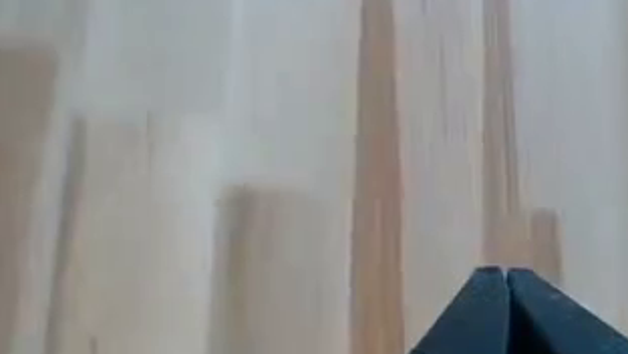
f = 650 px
Tell me the distance from the camera to pixel [117, 57]. Measure in meters.
0.23 m
the depth at pixel [123, 11] in meters?
0.23 m
Is it more than 0.5 m from the camera to pixel [188, 99]? Write 1 for yes and 0 for no.
0
Where along the depth axis is pixel [578, 71], counting from the camera in meters?
0.23 m
Pixel [71, 276] and pixel [123, 11]: distance in meters?
0.09 m
